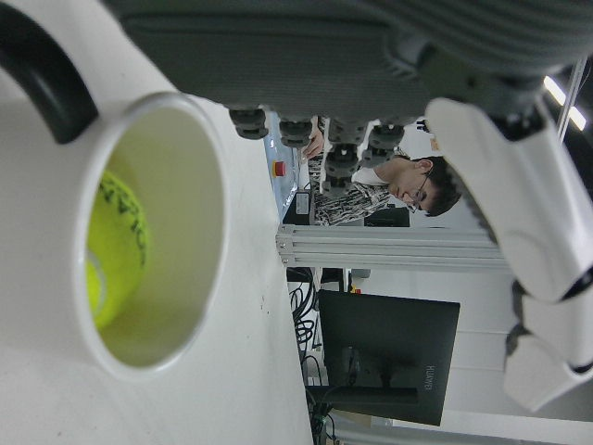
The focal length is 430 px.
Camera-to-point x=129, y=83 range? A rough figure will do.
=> 284 millimeters
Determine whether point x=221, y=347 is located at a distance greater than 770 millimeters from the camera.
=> no
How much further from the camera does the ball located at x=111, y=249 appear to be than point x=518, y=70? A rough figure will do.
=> 111 millimeters
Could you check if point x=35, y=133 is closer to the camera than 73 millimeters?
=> no
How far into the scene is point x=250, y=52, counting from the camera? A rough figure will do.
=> 95 millimeters
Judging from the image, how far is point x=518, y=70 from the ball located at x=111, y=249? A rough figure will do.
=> 169 millimeters
